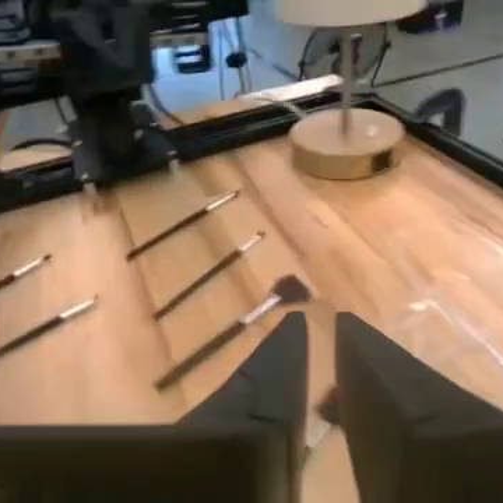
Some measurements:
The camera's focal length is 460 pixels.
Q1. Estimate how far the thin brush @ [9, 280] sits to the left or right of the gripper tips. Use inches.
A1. Left 10.7 in

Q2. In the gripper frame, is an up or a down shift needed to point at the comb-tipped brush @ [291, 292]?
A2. Down

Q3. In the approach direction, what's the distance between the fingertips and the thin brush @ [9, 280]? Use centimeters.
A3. About 30.1 cm

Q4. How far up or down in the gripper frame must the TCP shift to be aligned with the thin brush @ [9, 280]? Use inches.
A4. Down 4.8 in

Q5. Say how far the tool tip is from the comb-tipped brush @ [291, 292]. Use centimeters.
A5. About 28.3 cm

